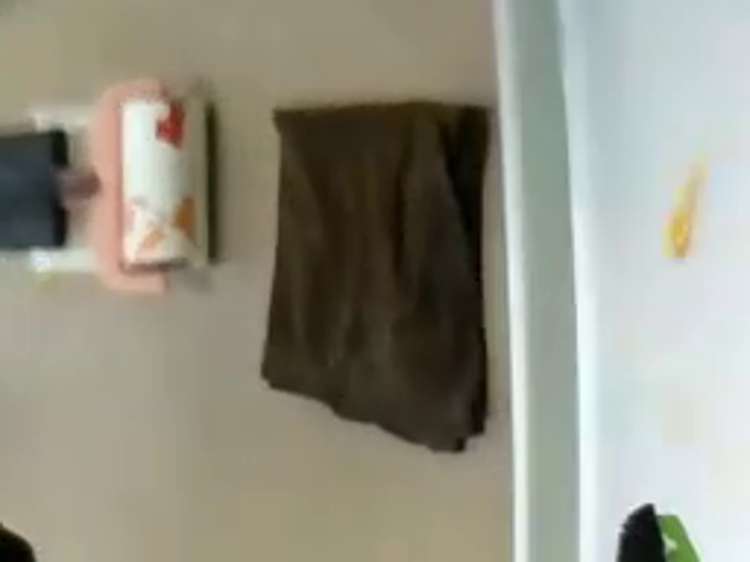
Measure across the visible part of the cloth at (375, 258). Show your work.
Physical span ≈ 16.4 cm
Edge pixels: (374, 425), (377, 103)
Span in the image = √((377 - 374)² + (425 - 103)²) = 322 px
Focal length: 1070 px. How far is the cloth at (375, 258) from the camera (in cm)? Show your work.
Distance from the camera = focal length × physical span / span in the image = 1070 × 16.4 / 322 = 54.5 cm
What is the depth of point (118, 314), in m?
0.788
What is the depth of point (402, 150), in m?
0.519
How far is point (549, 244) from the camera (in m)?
0.436
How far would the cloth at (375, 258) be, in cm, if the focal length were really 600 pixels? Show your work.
Distance from the camera = focal length × physical span / span in the image = 600 × 16.4 / 322 = 30.6 cm
